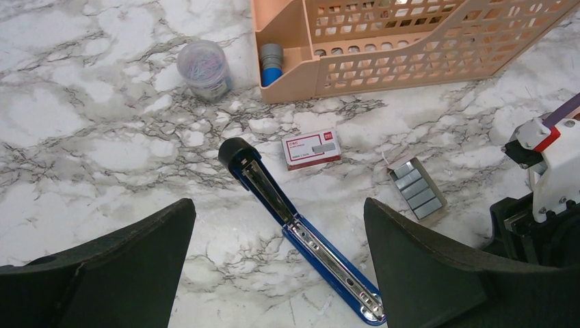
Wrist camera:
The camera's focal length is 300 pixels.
[request] gripper aperture needed for the red-and-white box? Give it in m.
[reply] About 0.039 m.
[request] How much does the red-and-white box measure along its longest side? Give it in m.
[reply] About 0.067 m.
[request] Give the depth of the red-and-white box relative to the camera. Give it in m.
[reply] About 0.365 m.
